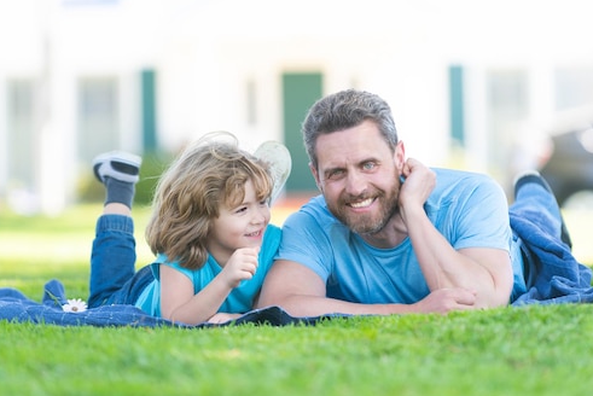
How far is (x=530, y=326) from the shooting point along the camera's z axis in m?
8.74

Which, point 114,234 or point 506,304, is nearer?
point 506,304

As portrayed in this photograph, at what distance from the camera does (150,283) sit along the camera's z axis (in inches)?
484

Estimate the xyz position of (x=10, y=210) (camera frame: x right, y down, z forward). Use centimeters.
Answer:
(-421, 19, 3400)

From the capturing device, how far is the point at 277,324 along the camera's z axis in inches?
385

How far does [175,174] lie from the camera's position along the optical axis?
35.8ft

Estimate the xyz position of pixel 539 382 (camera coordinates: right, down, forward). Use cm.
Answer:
(73, 55, 698)

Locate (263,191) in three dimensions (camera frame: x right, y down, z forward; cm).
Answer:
(-15, -3, 1046)

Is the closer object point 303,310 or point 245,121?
point 303,310

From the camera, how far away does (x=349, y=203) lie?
10.0 m

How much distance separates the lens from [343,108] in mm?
10093

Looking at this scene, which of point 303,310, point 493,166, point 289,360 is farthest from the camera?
point 493,166

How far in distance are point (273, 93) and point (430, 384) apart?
32.4m

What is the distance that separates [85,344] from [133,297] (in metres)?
3.69

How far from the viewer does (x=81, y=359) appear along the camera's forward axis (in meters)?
7.81

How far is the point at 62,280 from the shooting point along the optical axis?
1598 centimetres

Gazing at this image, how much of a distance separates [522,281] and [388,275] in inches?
35.2

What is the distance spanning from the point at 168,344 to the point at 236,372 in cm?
104

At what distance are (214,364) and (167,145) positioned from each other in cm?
3119

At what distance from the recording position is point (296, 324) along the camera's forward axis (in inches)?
379

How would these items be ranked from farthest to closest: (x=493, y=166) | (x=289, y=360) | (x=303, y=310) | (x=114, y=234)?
(x=493, y=166) → (x=114, y=234) → (x=303, y=310) → (x=289, y=360)

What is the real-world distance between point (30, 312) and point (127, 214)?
295 cm

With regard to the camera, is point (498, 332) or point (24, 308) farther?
point (24, 308)
